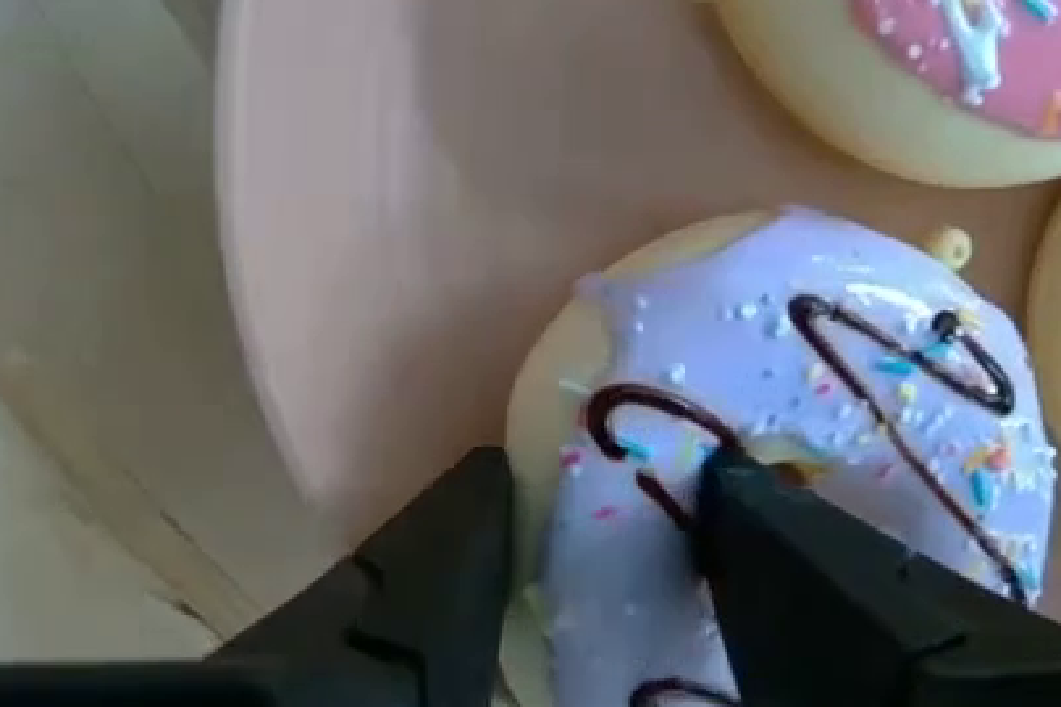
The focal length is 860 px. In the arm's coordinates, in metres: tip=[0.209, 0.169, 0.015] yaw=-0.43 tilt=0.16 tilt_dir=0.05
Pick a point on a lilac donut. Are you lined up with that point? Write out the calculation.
Lilac donut: pixel (831, 427)
Going straight down, the gripper lands at: (620, 482)
Error right in the image ≈ 0.023 m
Error up in the image ≈ 0.010 m
Image right, in the arm's axes = (cos(yaw), sin(yaw)) = (cos(-0.43), sin(-0.43)) = (0.909, -0.417)
Image up, in the arm's axes = (-sin(yaw), cos(yaw)) = (0.417, 0.909)
Move = error right × image right + error up × image up = 0.023 × (0.909, -0.417) + 0.010 × (0.417, 0.909) = (0.025, -0.001) m
Target = tip + move = (0.209, 0.169) + (0.025, -0.001) = (0.234, 0.168) m
Length of the move = √(0.025² + (-0.001)²) = 0.025 m
Lined up (within 0.02 m)? 0.025 ≥ 0.02, so no
